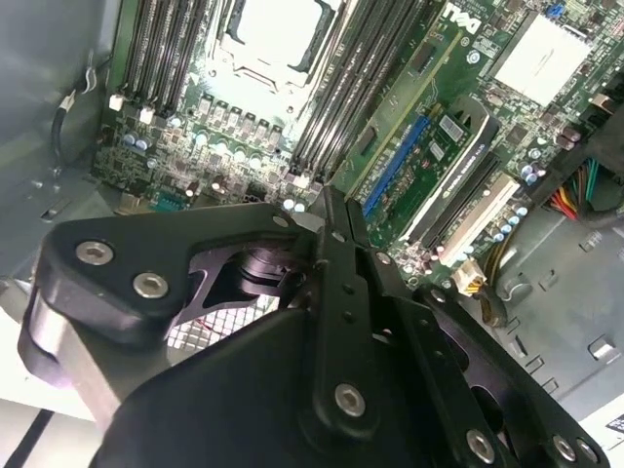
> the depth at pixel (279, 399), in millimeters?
68 mm.
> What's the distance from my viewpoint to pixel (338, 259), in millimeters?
111 mm.
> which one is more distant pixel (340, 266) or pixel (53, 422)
Pixel (53, 422).
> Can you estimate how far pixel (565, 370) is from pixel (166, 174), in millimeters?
306 mm.
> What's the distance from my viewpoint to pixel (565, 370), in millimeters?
238 mm.
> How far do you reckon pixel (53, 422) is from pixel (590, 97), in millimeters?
1913 mm.
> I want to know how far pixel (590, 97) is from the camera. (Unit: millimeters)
262 mm.
